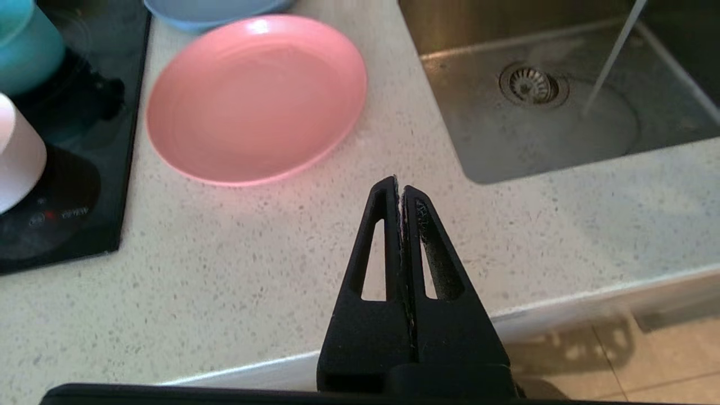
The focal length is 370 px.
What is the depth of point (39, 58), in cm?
38.2
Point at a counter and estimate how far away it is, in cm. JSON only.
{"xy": [225, 253], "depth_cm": 29.0}
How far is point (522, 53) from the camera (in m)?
0.645
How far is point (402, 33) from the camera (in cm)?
39.1
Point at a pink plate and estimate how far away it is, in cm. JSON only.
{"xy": [256, 99], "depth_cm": 37.0}
